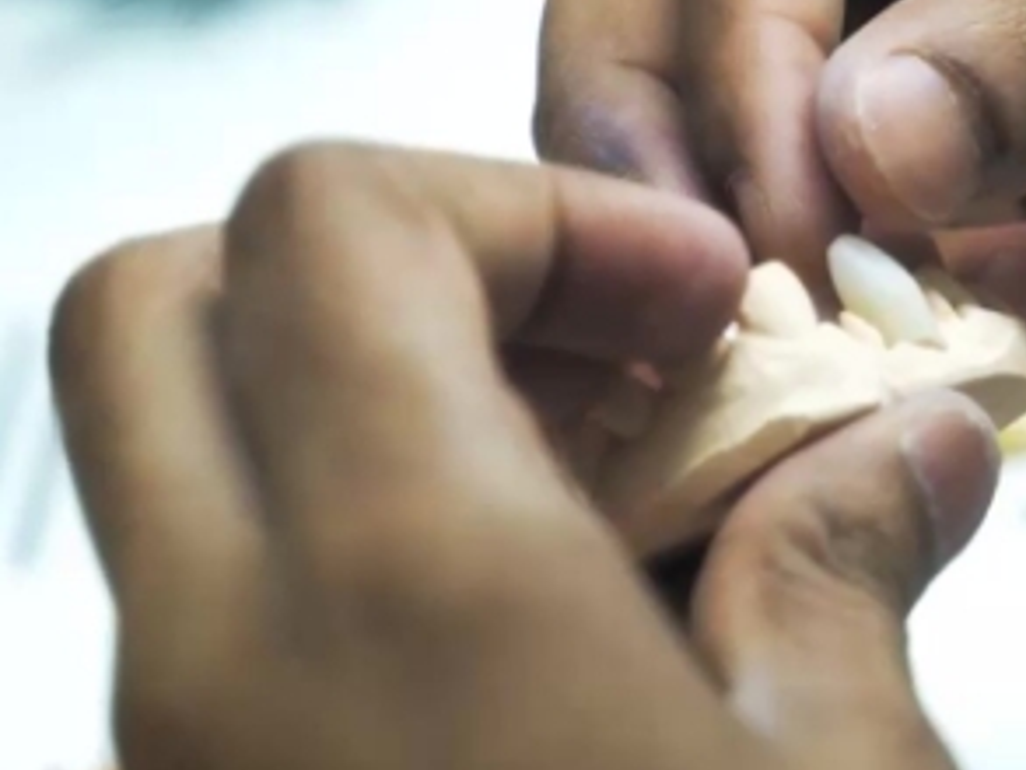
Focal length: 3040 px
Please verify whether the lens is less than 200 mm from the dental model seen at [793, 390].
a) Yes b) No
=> b
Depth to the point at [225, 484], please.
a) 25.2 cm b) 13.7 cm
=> a
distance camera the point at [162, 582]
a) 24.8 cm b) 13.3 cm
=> a
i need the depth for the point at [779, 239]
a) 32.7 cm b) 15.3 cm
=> a
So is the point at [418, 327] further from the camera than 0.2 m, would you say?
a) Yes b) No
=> a
